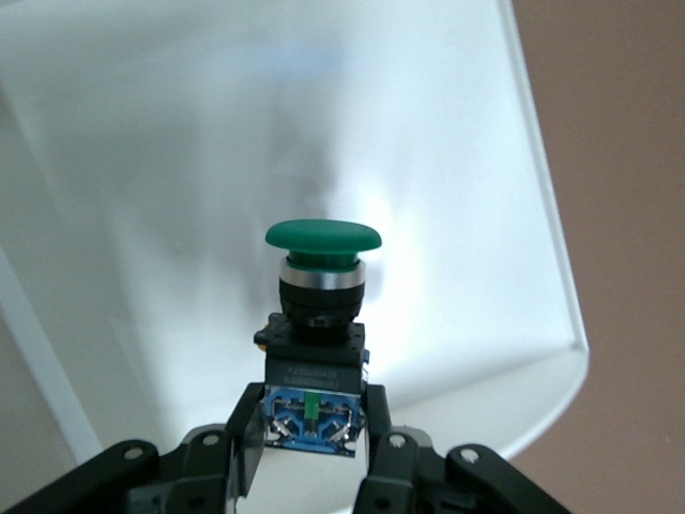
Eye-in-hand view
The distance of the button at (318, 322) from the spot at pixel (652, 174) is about 0.283 m.
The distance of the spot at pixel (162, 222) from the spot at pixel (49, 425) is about 0.123 m.
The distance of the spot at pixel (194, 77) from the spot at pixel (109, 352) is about 0.145 m.
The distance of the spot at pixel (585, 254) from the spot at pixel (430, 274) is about 0.146 m.
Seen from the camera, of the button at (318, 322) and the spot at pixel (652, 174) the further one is the spot at pixel (652, 174).
